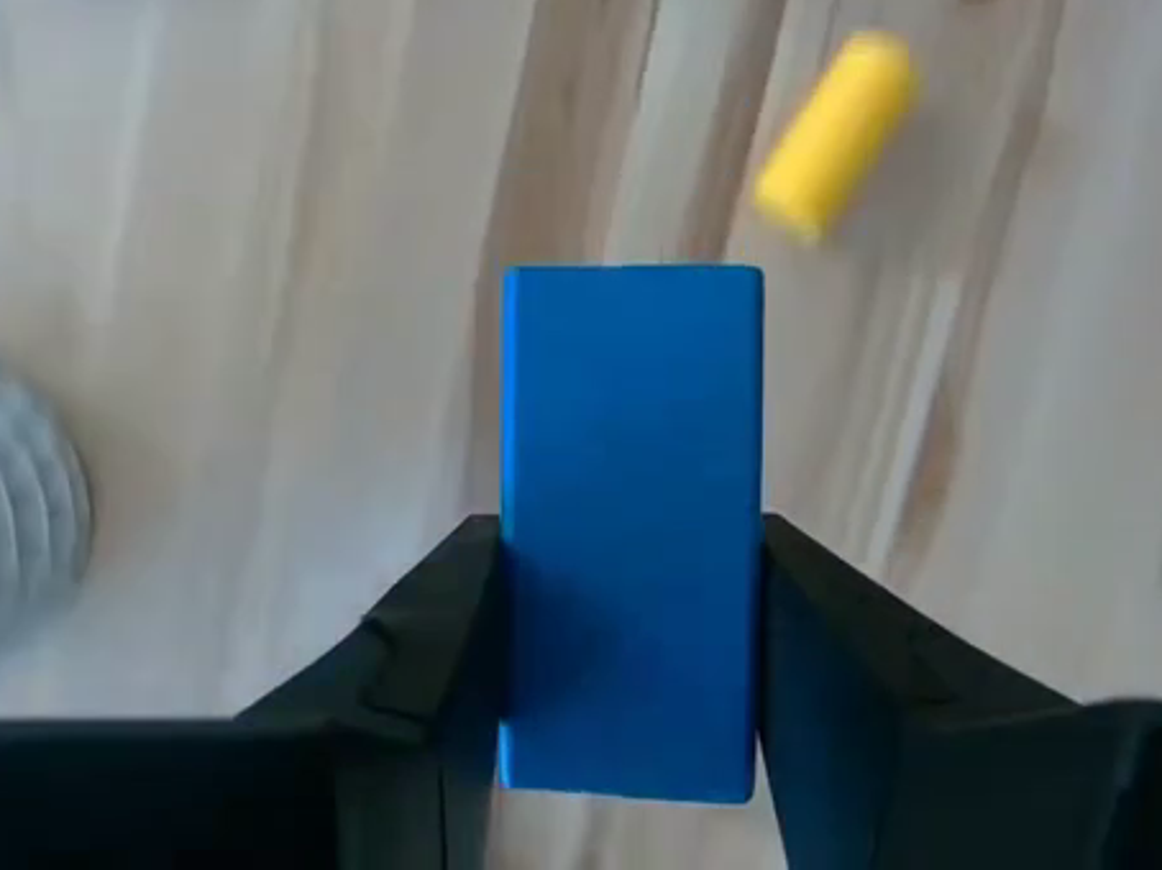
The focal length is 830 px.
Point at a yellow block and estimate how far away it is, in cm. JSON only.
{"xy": [856, 111], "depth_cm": 27.0}
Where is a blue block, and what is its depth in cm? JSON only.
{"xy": [633, 341], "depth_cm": 9.2}
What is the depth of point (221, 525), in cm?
31.7
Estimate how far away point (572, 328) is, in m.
0.09
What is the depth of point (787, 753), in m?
0.08
